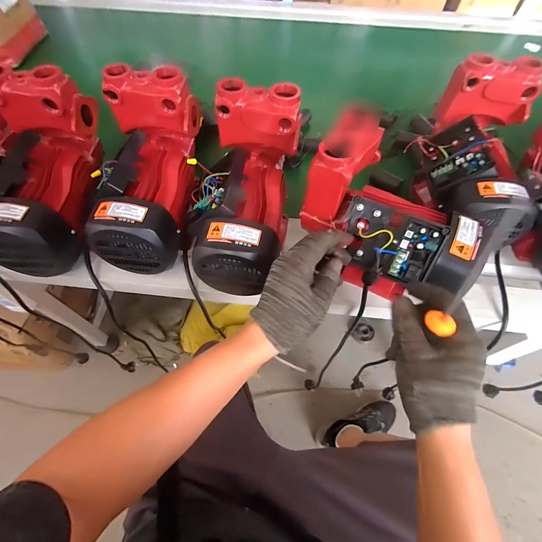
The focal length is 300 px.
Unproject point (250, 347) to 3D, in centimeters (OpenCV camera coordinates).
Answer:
(-2.1, 8.0, 31.1)

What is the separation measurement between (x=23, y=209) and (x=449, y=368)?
0.529 meters

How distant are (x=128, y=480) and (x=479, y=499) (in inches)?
12.61

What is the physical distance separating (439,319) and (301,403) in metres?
0.898

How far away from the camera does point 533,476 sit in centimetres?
90.4

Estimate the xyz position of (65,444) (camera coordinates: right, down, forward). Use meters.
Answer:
(-0.193, 0.163, 0.280)

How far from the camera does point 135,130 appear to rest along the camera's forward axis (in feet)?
1.505

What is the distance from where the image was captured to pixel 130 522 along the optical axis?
0.444m

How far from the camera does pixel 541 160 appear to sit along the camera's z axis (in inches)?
18.57

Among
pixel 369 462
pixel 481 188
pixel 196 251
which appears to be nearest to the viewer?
pixel 196 251

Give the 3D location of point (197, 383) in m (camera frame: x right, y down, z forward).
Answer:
(-0.078, 0.120, 0.317)

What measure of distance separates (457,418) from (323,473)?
1.132ft

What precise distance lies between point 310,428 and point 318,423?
0.100ft

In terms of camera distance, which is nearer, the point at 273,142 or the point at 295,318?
the point at 295,318

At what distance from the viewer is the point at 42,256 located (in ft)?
1.409

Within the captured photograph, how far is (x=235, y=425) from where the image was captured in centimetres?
54.5

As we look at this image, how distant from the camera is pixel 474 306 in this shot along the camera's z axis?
482 millimetres

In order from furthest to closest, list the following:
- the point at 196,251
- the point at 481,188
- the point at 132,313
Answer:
the point at 132,313, the point at 481,188, the point at 196,251

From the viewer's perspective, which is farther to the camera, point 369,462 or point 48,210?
point 369,462

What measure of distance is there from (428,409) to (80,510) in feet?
1.060

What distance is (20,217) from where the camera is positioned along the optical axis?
1.276 feet

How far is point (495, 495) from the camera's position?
36.13 inches

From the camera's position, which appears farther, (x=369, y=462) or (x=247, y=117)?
(x=369, y=462)
